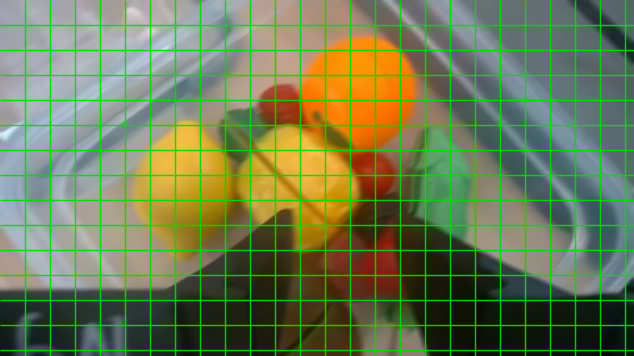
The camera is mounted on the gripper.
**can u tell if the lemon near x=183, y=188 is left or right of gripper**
It's left for the lemon near x=183, y=188.

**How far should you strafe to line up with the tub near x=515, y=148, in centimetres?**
Should be 7.7 centimetres right.

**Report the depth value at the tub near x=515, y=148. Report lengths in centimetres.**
14.1 centimetres, roughly.

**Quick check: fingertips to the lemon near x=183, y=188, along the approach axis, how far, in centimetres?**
Around 2.6 centimetres forward.

